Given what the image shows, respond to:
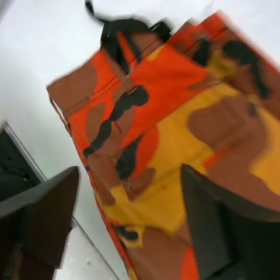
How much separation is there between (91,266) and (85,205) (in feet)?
0.265

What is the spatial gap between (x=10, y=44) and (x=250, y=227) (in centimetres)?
47.3

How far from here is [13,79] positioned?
39.3 centimetres

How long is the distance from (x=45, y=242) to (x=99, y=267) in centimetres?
23.7

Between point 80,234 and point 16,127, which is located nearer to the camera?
point 80,234

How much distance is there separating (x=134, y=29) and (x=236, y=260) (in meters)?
0.270

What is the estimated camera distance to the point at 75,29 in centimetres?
35.3

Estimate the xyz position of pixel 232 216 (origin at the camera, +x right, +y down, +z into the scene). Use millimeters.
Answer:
(30, 25, 74)

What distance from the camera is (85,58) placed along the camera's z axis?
0.340 meters

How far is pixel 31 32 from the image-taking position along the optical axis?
388mm

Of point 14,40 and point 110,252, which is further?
point 14,40

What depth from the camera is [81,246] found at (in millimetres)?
314

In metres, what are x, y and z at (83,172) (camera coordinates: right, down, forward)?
(-0.080, 0.046, 0.324)

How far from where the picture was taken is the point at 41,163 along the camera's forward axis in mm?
352

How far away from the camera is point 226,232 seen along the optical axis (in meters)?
0.077

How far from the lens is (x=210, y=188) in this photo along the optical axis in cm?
10.5

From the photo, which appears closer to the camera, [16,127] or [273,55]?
[273,55]

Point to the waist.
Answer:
(89, 85)
